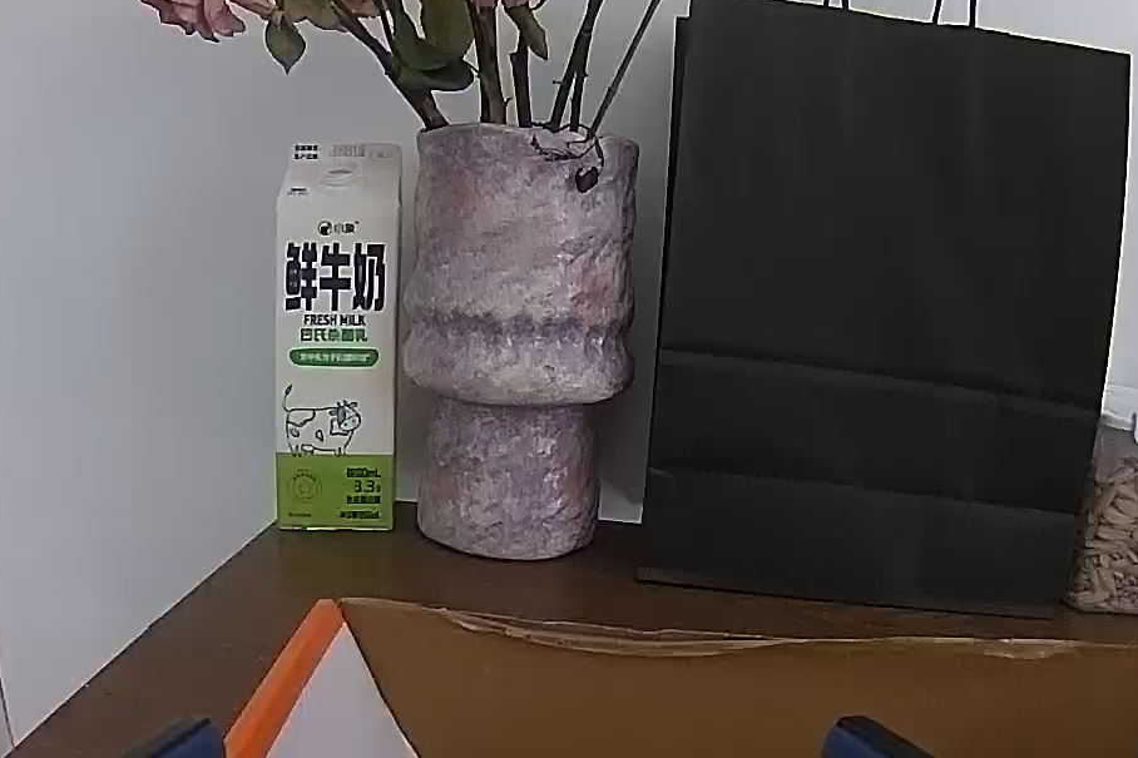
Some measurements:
### Looking at the picture, what's the actual width of the milk carton in cm?
roughly 7.1 cm

### How far from the camera would you say the black paper bag is in cm?
roughly 46.6 cm

### How long does the milk carton measure from end to end in cm?
roughly 23.3 cm

### What's the 3D distance the open cardboard box at column 783, row 695 to the milk carton at column 339, row 338 in cm?
roughly 34.0 cm

